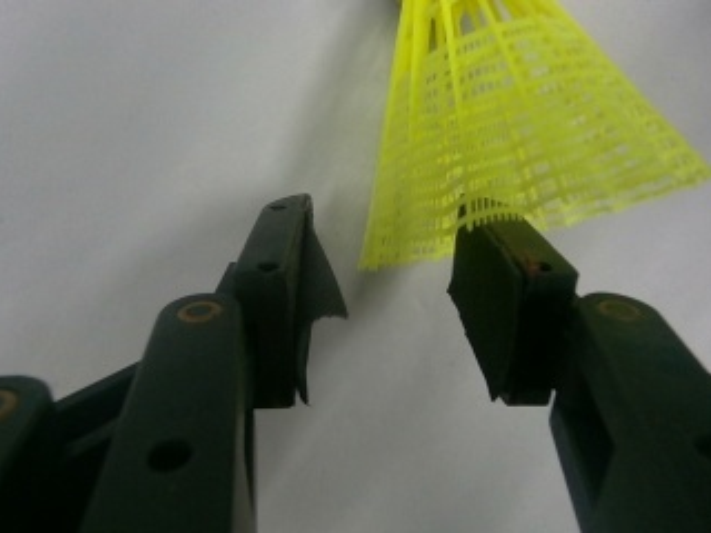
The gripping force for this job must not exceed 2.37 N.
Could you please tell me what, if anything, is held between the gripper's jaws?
Nothing is held between them
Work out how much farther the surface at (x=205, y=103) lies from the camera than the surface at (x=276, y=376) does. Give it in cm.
2.8 cm
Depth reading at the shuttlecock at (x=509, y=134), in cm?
9.3 cm
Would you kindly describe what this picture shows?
Two dark gripper fingers are open over a plain whitish surface, with the netted skirt of a bright yellow shuttlecock near their tips.
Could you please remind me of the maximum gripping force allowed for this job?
The maximum gripping force allowed is 2.37 N.
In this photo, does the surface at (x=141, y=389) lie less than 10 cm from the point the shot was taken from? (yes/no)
Yes
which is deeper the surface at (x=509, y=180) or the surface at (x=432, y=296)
The surface at (x=432, y=296)
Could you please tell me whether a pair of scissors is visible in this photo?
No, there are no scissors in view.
